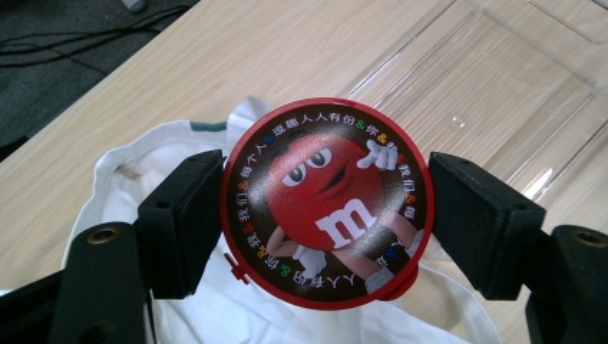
In this image, the depth of the round red candy tin seen at [326, 204] is roughly 8.2 centimetres.
In this image, the depth of point [112, 154] is roughly 25.4 centimetres.
In this image, the depth of point [570, 60] is roughly 33.0 centimetres.
In this image, the depth of point [211, 53] is roughly 37.9 centimetres.
In this image, the depth of point [522, 129] is roughly 31.8 centimetres.
In this image, the depth of point [15, 155] is roughly 37.5 centimetres.
In this image, the depth of point [164, 134] is roughly 27.1 centimetres.
